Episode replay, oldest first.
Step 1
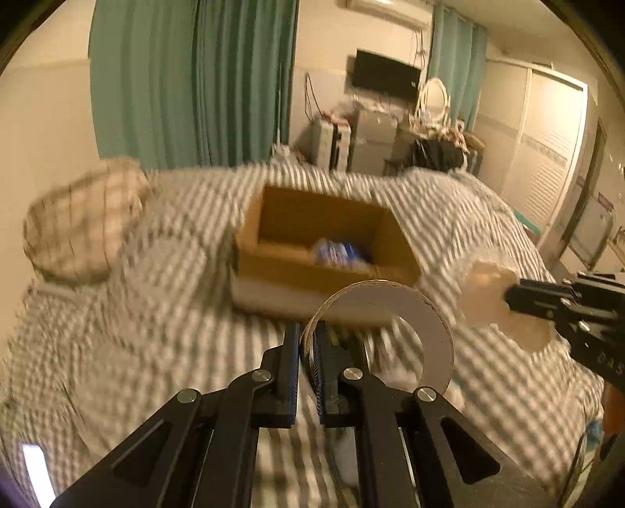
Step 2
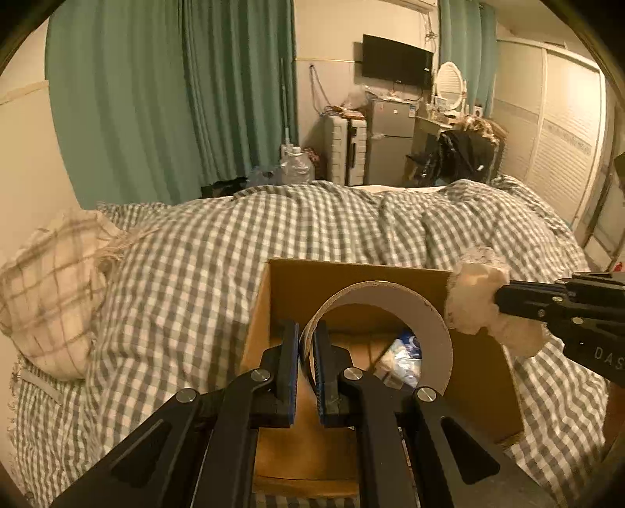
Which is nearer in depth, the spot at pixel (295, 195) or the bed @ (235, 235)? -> The bed @ (235, 235).
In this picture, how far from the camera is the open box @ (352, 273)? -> 8.9 inches.
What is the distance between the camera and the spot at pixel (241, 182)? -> 81.3 inches.
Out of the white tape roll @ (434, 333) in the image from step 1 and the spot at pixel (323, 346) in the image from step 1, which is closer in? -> The spot at pixel (323, 346) in the image from step 1.
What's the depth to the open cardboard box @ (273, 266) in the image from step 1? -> 9.7 inches.
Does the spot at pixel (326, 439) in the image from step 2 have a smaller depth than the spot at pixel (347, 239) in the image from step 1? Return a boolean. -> True
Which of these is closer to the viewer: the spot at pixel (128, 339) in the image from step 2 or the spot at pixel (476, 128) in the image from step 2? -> The spot at pixel (128, 339) in the image from step 2.
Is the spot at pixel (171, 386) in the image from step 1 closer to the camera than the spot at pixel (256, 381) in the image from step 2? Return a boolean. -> False
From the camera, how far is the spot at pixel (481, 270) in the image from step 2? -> 5.1 inches.
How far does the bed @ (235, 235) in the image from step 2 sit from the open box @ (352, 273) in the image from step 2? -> 7.0 inches.
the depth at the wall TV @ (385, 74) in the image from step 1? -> 66.9 inches.
